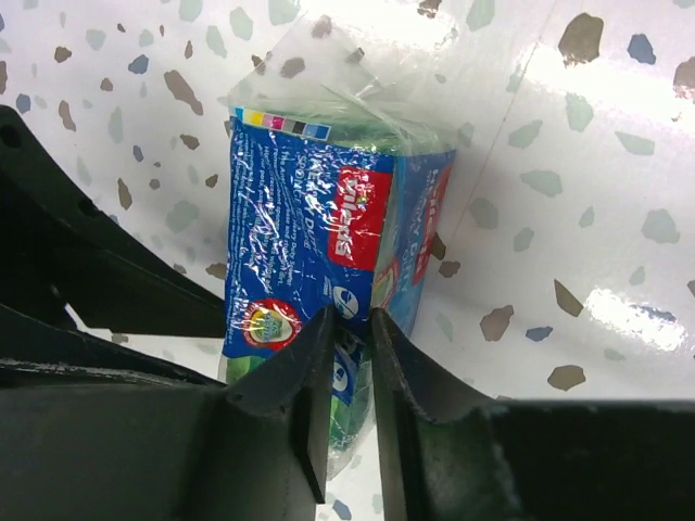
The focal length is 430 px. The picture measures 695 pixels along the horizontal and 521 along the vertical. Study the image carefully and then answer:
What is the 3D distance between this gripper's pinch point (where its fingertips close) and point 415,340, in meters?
0.08

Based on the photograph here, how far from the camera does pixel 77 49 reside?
250 millimetres

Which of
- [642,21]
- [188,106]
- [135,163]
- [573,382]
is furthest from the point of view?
[135,163]

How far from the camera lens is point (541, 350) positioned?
19.5 cm

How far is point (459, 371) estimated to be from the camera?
214 millimetres

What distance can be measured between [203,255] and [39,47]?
16.5cm

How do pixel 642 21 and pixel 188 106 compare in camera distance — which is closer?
pixel 642 21

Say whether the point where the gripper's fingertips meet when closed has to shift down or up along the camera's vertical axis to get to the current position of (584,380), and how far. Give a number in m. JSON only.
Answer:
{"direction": "down", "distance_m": 0.033}

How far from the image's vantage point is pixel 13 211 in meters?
0.14

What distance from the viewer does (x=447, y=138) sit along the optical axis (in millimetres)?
185

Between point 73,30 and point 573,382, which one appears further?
point 73,30

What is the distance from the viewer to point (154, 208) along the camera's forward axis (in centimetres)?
26.2

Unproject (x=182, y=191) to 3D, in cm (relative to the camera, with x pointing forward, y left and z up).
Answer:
(24.9, 10.2, 4.4)

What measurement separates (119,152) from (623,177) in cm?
26.9

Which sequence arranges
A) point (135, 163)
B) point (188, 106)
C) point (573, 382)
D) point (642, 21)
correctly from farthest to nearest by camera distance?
point (135, 163)
point (188, 106)
point (573, 382)
point (642, 21)

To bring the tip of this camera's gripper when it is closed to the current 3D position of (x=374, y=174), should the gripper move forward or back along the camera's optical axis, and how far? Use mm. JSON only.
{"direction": "back", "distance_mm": 25}

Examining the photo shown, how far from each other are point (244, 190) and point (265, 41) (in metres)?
0.10

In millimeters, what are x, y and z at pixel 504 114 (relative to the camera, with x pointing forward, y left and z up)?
(174, -61, 63)

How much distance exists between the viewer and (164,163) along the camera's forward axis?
248mm

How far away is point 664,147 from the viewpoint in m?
0.16

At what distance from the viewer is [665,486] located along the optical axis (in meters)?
0.03

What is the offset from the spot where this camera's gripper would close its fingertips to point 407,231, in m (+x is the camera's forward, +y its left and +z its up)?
(0.004, -0.020, 0.031)

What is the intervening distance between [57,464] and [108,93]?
10.98 inches

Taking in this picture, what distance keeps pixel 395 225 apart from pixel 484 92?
7.9 cm

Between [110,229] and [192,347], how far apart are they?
0.463 feet

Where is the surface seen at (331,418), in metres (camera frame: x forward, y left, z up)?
(0.160, 0.009, -0.057)

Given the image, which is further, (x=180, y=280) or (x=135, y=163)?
(x=135, y=163)
